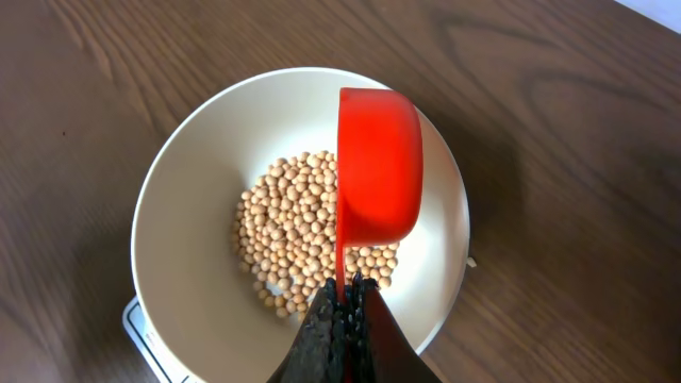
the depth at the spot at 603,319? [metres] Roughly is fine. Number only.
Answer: 0.23
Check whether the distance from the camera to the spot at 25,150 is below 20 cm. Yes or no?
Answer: no
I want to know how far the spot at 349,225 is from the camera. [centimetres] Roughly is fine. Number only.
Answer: 10
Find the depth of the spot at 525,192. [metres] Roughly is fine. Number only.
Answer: 0.26
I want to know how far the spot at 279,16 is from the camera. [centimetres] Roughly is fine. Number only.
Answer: 33
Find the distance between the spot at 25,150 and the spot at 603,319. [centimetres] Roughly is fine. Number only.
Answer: 50
